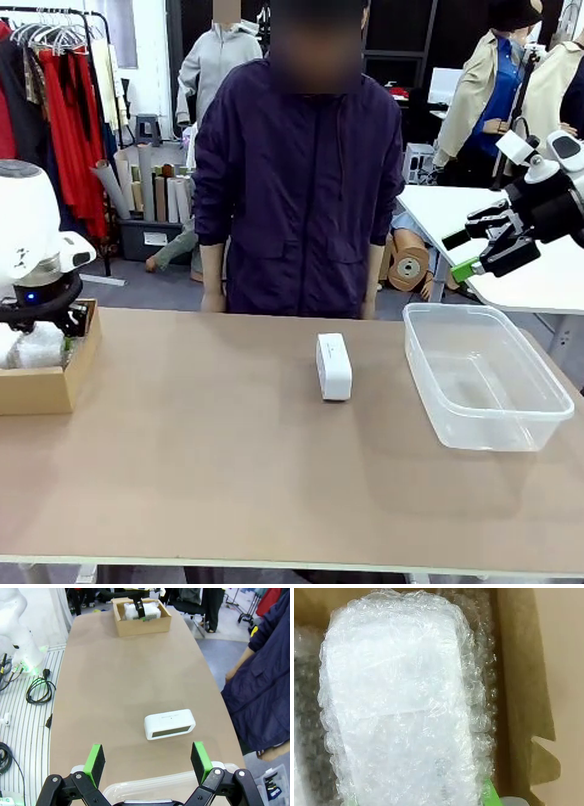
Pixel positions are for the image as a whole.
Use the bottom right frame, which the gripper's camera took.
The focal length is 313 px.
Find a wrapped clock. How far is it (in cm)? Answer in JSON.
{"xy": [395, 733], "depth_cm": 10.5}
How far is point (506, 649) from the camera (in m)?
0.16
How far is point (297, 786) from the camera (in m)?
0.15
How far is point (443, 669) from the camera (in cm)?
10.2
